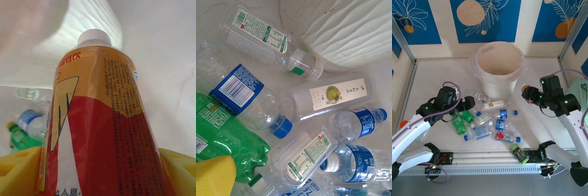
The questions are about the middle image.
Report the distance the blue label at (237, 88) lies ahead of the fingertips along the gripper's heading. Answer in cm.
Around 12.0 cm forward.
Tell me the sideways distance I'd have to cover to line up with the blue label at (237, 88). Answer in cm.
That's 9.2 cm to the left.
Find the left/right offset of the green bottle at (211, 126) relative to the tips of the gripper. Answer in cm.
Estimate: 11.0 cm to the left.
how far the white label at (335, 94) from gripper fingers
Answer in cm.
It's 19.5 cm.
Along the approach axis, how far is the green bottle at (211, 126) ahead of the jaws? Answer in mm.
It's 83 mm.
